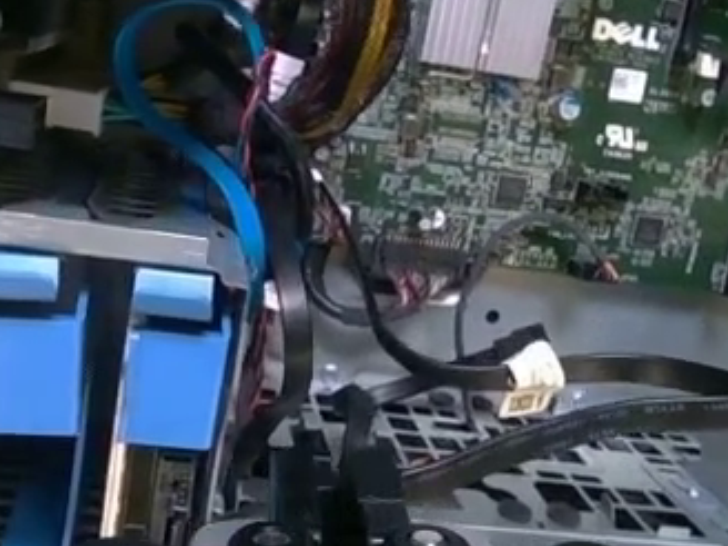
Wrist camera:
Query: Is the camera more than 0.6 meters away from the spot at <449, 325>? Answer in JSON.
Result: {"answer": false}
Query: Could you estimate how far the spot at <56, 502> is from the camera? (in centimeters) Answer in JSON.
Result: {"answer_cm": 27.6}
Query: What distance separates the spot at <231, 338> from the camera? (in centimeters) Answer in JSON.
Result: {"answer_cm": 18.6}
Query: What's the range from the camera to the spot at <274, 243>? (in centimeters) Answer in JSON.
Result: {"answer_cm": 22.6}
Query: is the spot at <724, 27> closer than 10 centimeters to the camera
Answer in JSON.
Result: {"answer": false}
